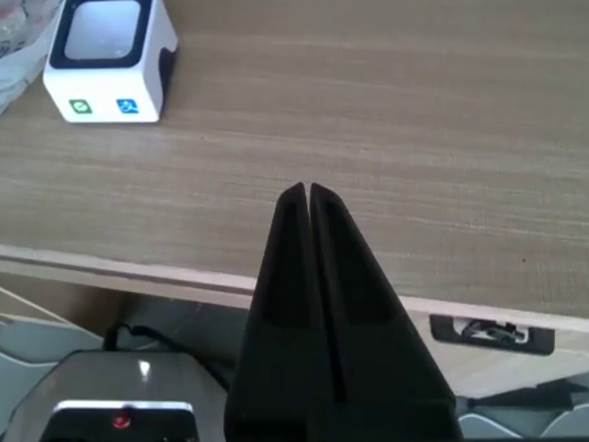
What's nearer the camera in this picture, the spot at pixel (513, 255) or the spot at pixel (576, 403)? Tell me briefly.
the spot at pixel (513, 255)
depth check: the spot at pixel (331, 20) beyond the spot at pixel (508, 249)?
Yes
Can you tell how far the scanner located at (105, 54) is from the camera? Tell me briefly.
It's 37.0 centimeters away.
